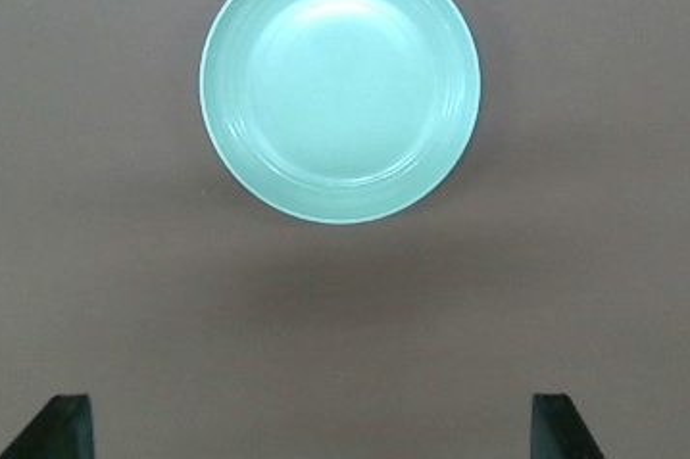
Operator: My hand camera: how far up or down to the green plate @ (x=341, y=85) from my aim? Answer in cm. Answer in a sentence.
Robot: To bring the jaws onto the green plate vertically in the wrist view, the gripper should travel 6.1 cm up.
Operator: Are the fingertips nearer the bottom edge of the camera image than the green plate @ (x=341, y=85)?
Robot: Yes.
